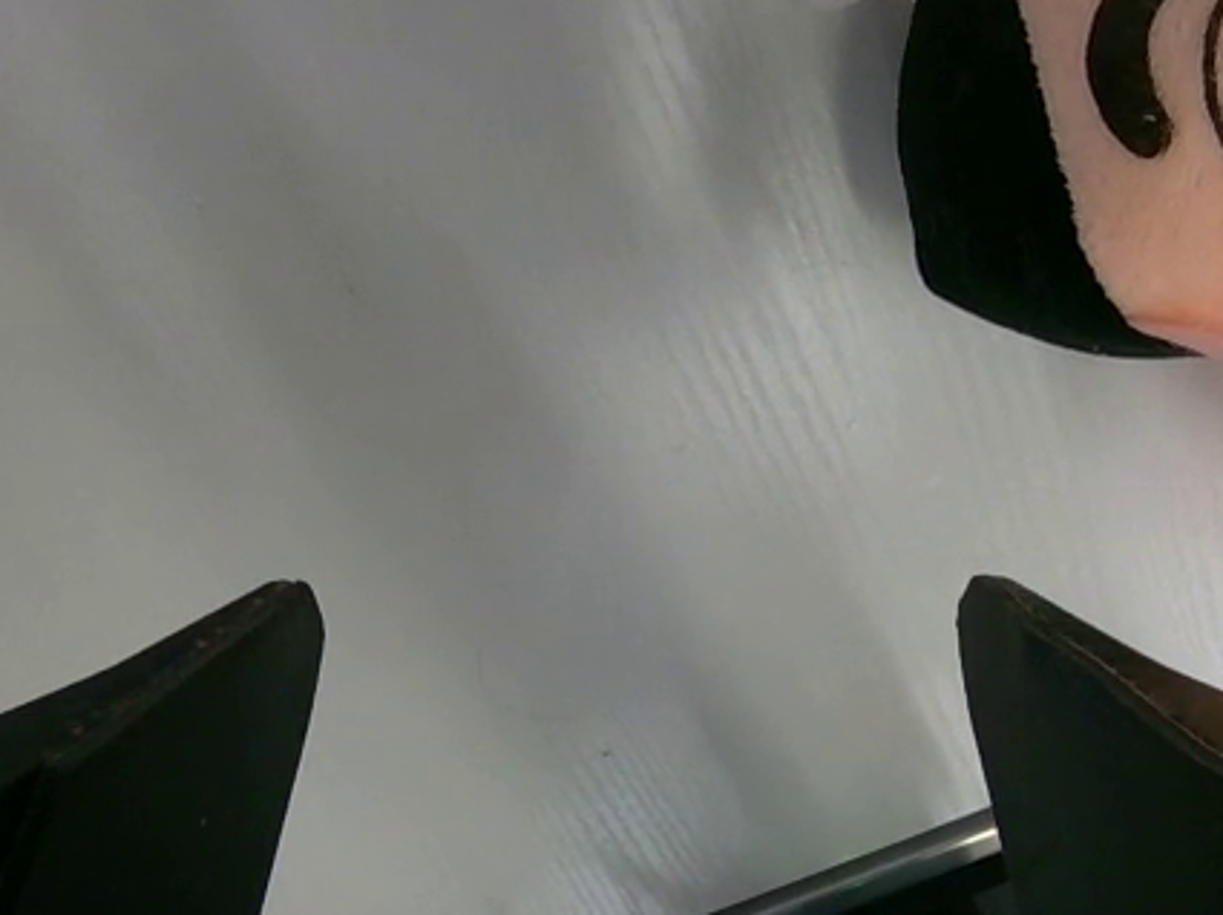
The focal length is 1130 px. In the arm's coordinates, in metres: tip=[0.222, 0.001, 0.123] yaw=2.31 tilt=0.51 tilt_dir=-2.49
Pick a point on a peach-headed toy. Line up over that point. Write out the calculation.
Peach-headed toy: at (1218, 76)
Spot straight below the gripper: (617, 374)
Offset right in the image ≈ 0.081 m
Offset up in the image ≈ 0.065 m
Image right, in the arm's axes = (cos(yaw), sin(yaw)) = (cos(2.31), sin(2.31)) = (-0.674, 0.739)
Image up, in the arm's axes = (-sin(yaw), cos(yaw)) = (-0.739, -0.674)
Move = offset right × image right + offset up × image up = 0.081 × (-0.674, 0.739) + 0.065 × (-0.739, -0.674) = (-0.103, 0.016) m
Goal = tip + move = (0.222, 0.001) + (-0.103, 0.016) = (0.119, 0.017) m
Distance to move = √((-0.103)² + 0.016²) = 0.104 m
Lined up before moving (within 0.02 m)? 0.104 ≥ 0.02, so no
